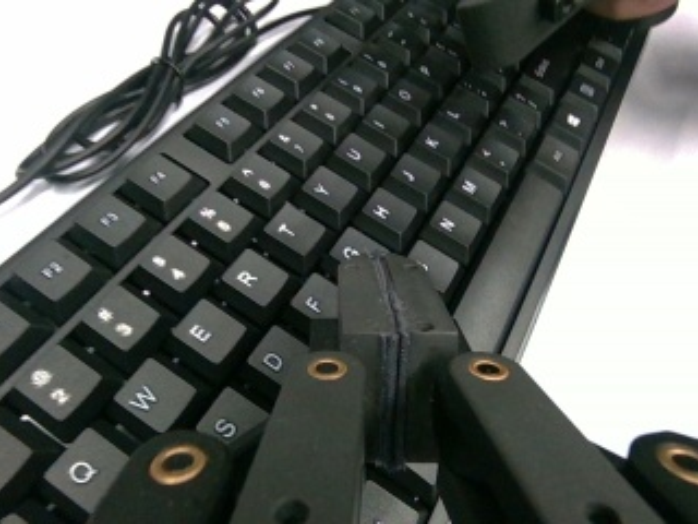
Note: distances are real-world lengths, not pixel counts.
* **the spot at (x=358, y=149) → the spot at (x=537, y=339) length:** 3.4 inches.
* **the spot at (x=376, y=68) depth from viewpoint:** 7.1 inches.
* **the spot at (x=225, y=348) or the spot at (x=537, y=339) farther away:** The spot at (x=537, y=339).
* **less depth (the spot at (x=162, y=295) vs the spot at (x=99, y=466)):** The spot at (x=99, y=466).
